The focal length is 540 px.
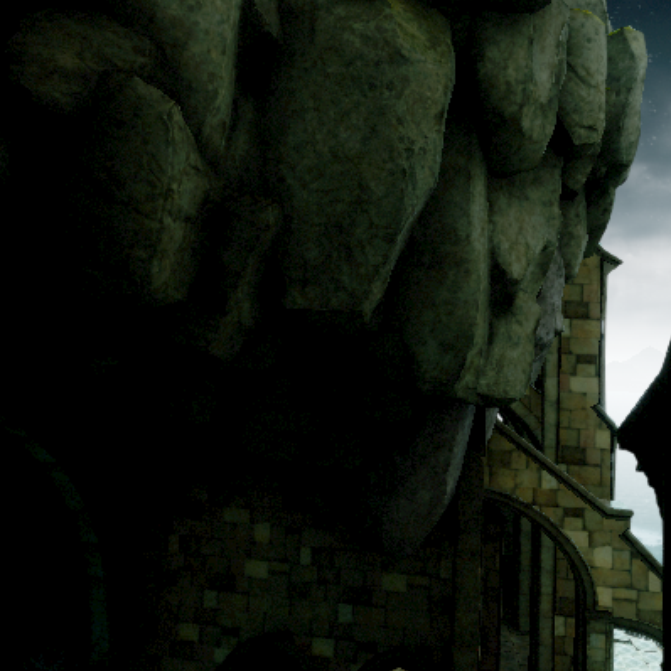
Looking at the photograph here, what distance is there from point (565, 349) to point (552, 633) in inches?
401

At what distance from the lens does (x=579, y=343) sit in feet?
64.4

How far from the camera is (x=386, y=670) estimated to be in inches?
492

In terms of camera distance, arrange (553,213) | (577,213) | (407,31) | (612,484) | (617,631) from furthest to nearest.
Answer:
(617,631) → (612,484) → (577,213) → (553,213) → (407,31)

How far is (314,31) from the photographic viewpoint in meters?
8.36

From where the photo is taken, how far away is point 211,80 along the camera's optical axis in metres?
7.35

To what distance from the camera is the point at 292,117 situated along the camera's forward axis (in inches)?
342

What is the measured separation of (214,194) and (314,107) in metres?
2.35

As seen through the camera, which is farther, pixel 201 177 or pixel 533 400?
pixel 533 400

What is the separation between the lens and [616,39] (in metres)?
12.8

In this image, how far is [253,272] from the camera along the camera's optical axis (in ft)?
27.8

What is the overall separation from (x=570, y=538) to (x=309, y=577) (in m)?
7.86

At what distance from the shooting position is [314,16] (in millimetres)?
8328

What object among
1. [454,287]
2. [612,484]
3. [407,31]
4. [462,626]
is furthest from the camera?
[612,484]

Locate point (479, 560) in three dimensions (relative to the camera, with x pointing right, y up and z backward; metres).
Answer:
(3.22, -5.00, -12.06)

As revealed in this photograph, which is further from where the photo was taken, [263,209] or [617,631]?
[617,631]

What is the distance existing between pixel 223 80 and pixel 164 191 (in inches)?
83.1

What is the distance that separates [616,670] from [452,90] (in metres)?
22.6

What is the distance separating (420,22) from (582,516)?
13.7m

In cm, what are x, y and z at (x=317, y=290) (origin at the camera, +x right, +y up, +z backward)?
(-29, 75, -894)

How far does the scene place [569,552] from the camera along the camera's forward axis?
1548 cm

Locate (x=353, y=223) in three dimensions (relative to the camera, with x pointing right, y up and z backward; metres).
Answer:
(0.29, 1.85, -8.80)

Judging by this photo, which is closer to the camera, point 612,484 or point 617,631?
point 612,484
